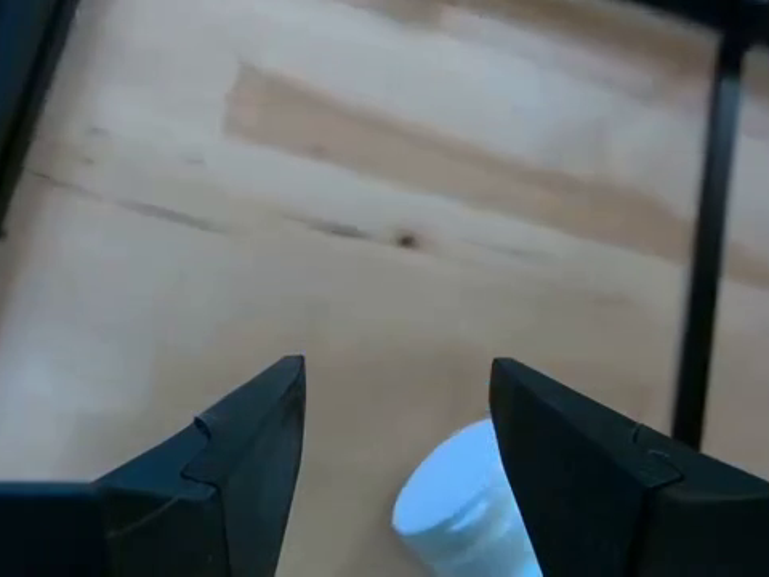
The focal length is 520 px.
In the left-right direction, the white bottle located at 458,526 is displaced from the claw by 1.4 cm to the right.
